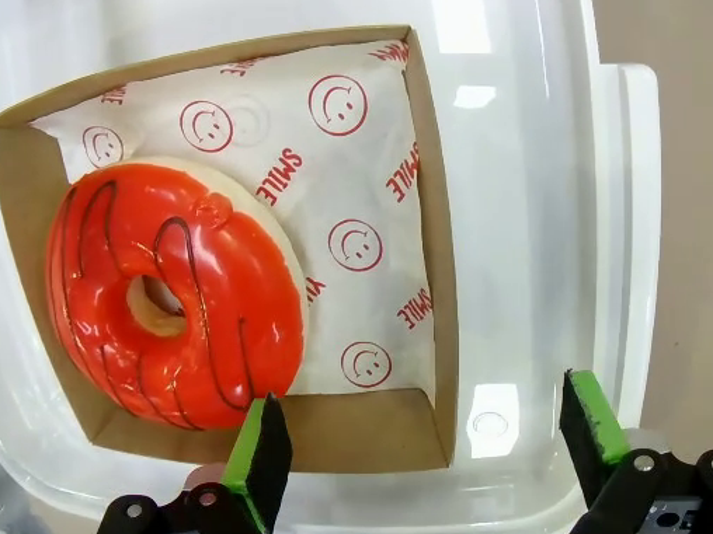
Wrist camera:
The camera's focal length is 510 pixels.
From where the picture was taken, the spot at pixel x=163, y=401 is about 14.8 cm away.
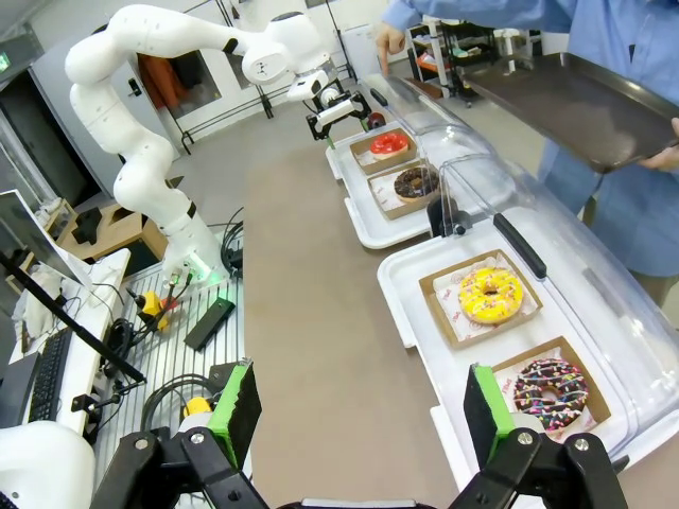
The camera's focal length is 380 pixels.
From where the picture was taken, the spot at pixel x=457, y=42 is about 278.5 cm away.
